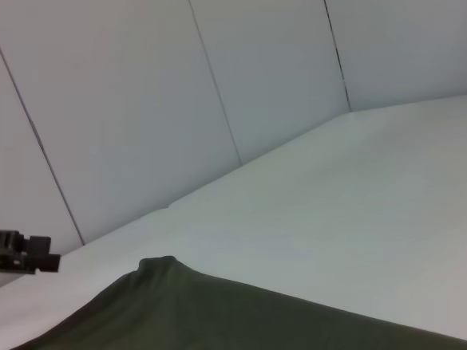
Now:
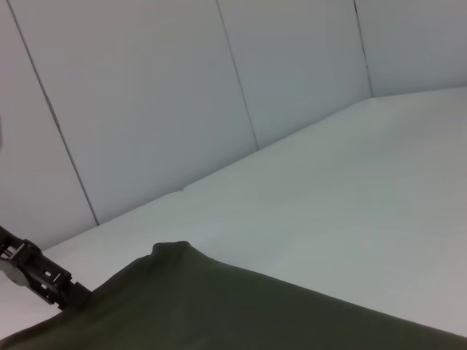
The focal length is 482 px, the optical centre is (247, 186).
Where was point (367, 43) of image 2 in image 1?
[343, 59]
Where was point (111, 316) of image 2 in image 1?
[99, 332]
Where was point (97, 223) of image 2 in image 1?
[83, 243]
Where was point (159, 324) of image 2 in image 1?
[147, 337]
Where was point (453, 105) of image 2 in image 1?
[427, 116]
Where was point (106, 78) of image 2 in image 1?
[88, 99]
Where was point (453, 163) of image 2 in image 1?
[427, 171]
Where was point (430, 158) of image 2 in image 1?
[406, 167]
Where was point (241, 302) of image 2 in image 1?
[228, 312]
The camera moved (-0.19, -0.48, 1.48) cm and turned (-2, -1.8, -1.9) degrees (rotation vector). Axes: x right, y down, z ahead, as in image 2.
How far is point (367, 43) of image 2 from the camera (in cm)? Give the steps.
Same point in image 1: (343, 59)
Lens distortion: small
Without the rotation = (343, 59) rotated by (2, 1.8, 1.9) degrees = (364, 43)
Disparity in x = 364 - 367 = -3 px, too small to triangulate
Estimated depth: about 119.3 cm
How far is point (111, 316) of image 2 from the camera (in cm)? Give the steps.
Same point in image 1: (99, 332)
Lens distortion: small
Without the rotation = (99, 332) rotated by (2, 1.8, 1.9) degrees = (112, 308)
Disparity in y = 308 - 316 = -8 px, too small to triangulate
Estimated depth: about 47.5 cm
